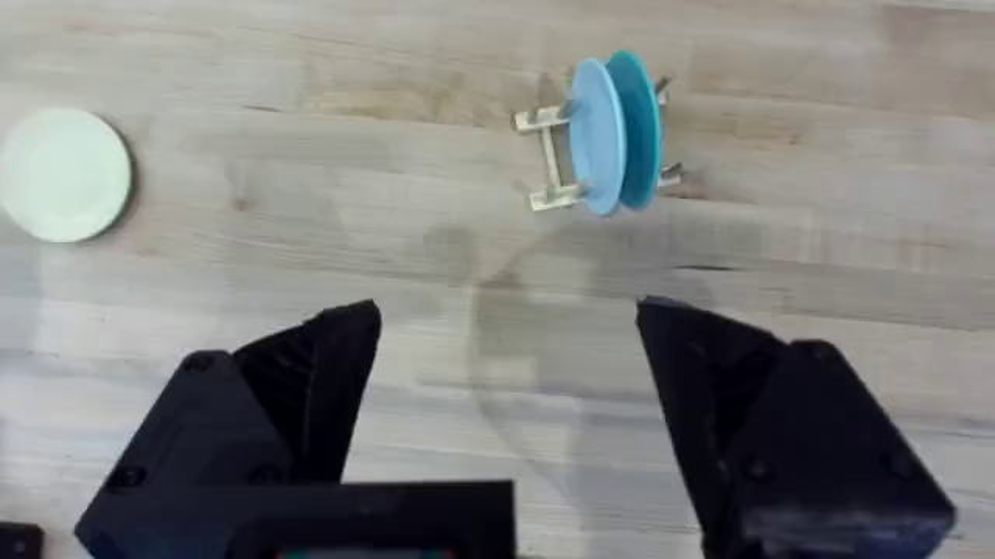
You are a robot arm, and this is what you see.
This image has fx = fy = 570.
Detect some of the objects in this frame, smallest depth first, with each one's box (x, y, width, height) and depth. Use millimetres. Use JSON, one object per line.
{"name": "light blue plate", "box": [606, 51, 58, 159], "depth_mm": 382}
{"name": "light blue plate", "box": [569, 59, 58, 157], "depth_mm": 425}

